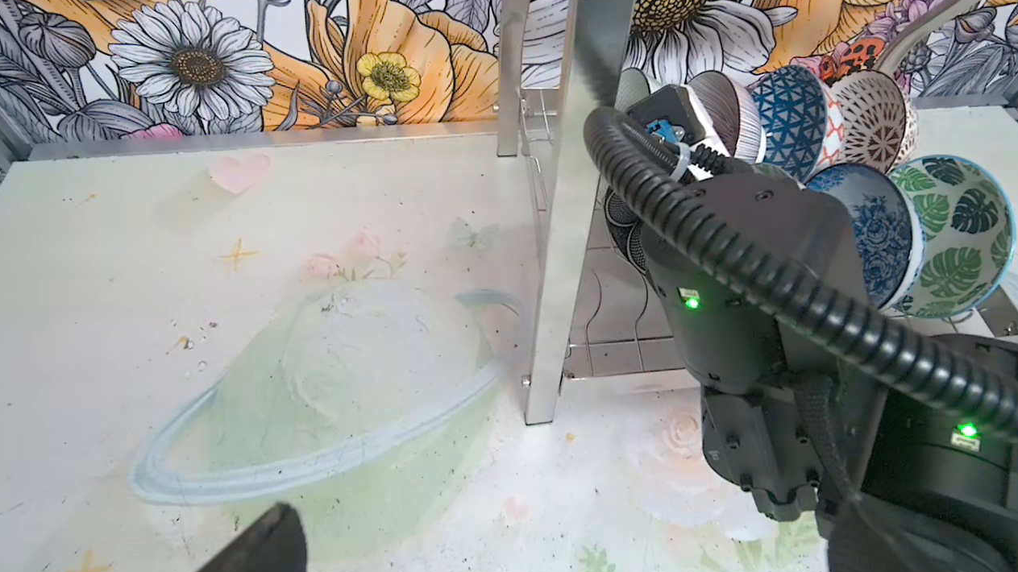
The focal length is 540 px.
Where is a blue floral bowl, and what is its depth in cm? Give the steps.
Location: (889, 238)
Edges: (841, 164), (909, 286)
Size in the image = sqrt((909 - 841)**2 + (286 - 164)**2) = 140 px
Real size ~ 10.6 cm
Depth = focal length * real size / size in the image = 540 * 10.6 / 140 = 40.9 cm
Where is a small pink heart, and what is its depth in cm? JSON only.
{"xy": [233, 172], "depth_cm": 50.9}
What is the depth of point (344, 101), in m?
0.564
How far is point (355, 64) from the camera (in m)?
0.538
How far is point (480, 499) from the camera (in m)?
0.363
